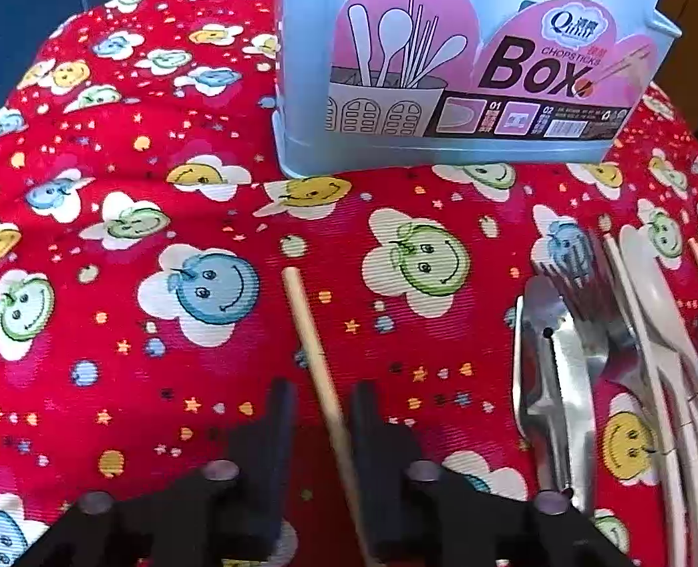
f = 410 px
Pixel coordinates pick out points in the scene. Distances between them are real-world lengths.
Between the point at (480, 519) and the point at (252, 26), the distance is 309 mm.
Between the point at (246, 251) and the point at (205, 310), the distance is 25 mm.
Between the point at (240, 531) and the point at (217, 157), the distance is 160 mm.
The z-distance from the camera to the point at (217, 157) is 178 mm.
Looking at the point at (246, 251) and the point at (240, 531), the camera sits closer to the point at (240, 531).
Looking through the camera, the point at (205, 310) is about 122 mm away.
